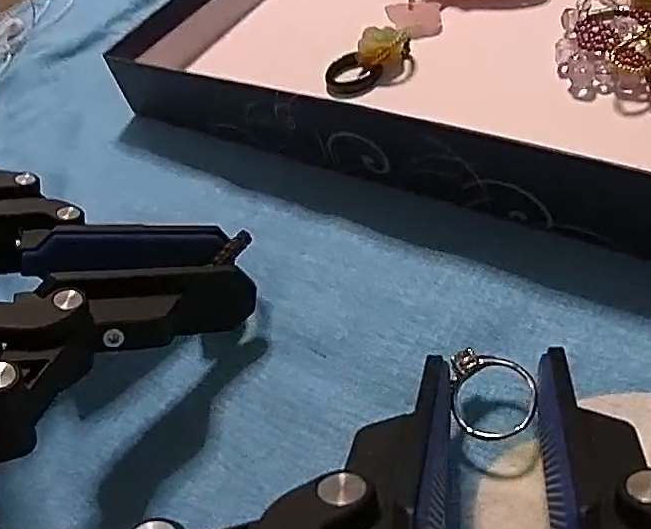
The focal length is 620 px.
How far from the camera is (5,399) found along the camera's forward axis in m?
0.11

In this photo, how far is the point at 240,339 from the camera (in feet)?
0.56

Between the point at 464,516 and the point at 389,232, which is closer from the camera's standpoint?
the point at 464,516

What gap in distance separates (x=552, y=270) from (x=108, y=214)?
165 millimetres

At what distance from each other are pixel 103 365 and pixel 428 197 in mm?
113

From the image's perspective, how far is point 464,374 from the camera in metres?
0.14

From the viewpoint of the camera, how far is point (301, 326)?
0.17 metres

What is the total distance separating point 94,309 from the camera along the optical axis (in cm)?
13.9

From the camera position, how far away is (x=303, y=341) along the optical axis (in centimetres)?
16.3

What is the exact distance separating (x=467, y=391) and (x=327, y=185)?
0.09 metres

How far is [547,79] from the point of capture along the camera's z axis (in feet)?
0.64

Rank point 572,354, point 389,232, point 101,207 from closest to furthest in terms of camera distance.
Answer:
point 572,354 → point 389,232 → point 101,207

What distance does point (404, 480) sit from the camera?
0.286 feet

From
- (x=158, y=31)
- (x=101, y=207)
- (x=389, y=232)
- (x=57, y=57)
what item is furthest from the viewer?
(x=57, y=57)

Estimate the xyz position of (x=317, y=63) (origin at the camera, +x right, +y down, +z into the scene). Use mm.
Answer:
(-6, -82, 245)

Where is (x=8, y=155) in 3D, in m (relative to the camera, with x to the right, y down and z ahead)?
(-0.174, -0.053, 0.295)

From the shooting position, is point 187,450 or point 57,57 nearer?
point 187,450

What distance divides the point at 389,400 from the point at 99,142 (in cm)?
19.0

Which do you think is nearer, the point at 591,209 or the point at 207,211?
the point at 591,209

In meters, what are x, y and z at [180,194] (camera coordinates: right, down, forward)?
(-0.054, -0.024, 0.220)

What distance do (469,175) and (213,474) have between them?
10.2 centimetres

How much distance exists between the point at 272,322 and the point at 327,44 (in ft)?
0.45

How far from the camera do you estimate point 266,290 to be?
17.8 centimetres
